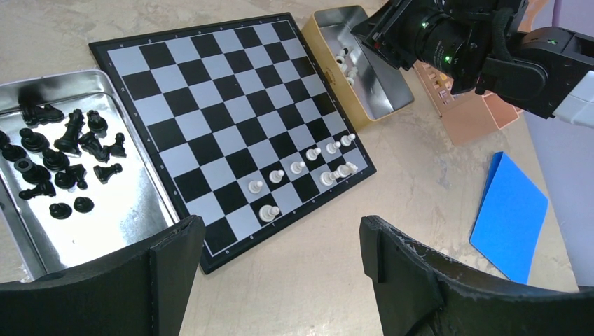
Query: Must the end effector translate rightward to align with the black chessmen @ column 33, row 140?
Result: no
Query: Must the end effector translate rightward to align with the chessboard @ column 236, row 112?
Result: no
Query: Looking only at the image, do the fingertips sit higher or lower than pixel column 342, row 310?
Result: In the image, the fingertips appear higher than pixel column 342, row 310.
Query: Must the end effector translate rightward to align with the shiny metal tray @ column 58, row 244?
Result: no
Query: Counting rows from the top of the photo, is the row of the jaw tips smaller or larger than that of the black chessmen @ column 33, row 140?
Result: The row number is larger for the jaw tips.
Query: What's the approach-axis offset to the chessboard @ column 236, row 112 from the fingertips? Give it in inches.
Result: Estimated 9.0 in.
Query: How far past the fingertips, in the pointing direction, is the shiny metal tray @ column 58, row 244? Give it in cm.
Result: 5.5 cm in the pointing direction.
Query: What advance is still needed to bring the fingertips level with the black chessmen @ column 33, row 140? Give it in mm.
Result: That'd be 130 mm.
